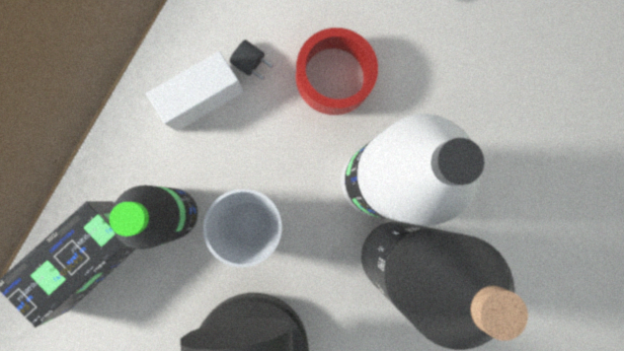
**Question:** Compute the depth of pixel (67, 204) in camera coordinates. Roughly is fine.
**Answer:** 23 inches

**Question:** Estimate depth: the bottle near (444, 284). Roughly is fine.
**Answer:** 13 inches

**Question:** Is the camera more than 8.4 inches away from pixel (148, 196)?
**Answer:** yes

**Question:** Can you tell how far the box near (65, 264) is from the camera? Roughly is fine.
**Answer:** 20 inches

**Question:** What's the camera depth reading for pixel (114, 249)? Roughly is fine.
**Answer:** 20 inches

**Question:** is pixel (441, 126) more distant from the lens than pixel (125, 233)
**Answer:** no

